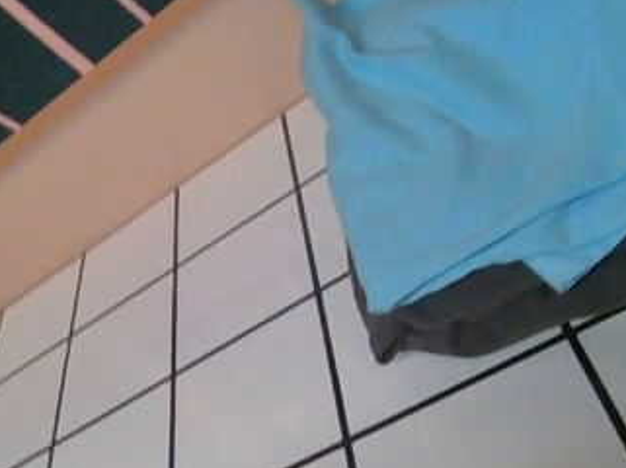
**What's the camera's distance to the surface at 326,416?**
346 millimeters

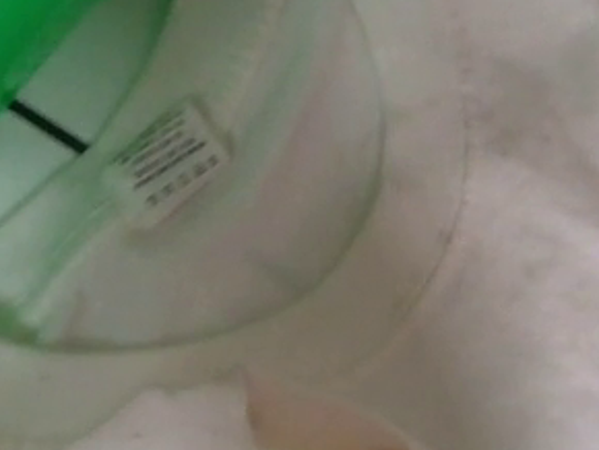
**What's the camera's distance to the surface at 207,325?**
215 millimeters

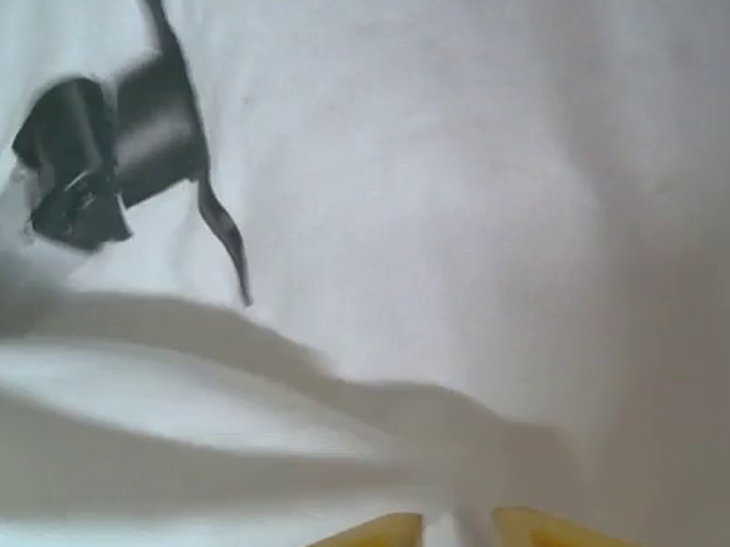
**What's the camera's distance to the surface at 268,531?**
199 millimeters

